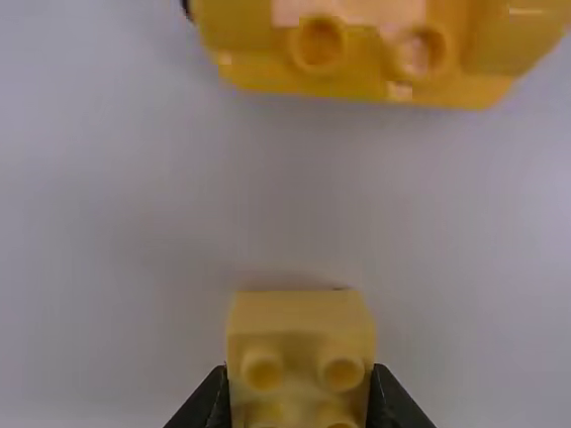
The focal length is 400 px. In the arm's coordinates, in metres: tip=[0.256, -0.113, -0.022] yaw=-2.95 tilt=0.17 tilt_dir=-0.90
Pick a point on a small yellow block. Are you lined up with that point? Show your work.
Small yellow block: at (300, 317)
Going straight down, the gripper lands at: (293, 389)
Error right in the image ≈ 0.002 m
Error up in the image ≈ 0.021 m
Image right, in the arm's axes = (cos(yaw), sin(yaw)) = (cos(-2.95), sin(-2.95)) = (-0.982, -0.190)
Image up, in the arm's axes = (-sin(yaw), cos(yaw)) = (0.190, -0.982)
Move = error right × image right + error up × image up = 0.002 × (-0.982, -0.190) + 0.021 × (0.190, -0.982) = (0.002, -0.021) m
Goal = tip + move = (0.256, -0.113) + (0.002, -0.021) = (0.258, -0.134) m
Length of the move = √(0.002² + (-0.021)²) = 0.021 m
Lined up (within 0.02 m)? 0.021 ≥ 0.02, so no
